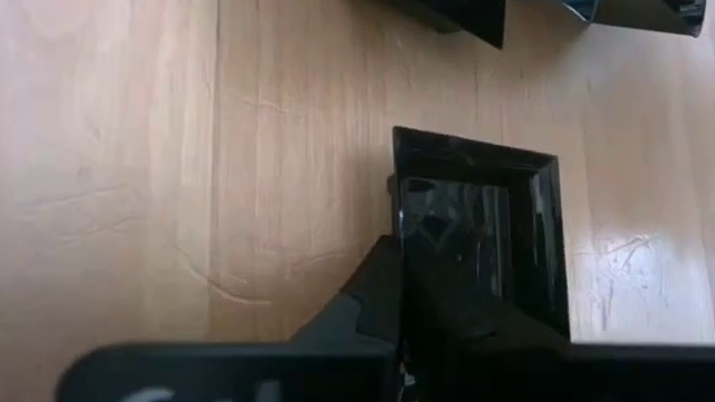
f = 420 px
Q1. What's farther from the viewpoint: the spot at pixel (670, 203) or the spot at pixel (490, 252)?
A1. The spot at pixel (670, 203)

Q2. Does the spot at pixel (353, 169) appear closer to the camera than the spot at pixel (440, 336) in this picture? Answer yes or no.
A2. No

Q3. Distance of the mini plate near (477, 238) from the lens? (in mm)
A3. 119 mm

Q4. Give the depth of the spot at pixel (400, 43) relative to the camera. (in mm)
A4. 122 mm

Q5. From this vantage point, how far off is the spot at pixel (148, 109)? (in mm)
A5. 87 mm

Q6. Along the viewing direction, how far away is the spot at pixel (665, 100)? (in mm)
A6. 201 mm

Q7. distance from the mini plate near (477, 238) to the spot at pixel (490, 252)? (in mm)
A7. 6 mm

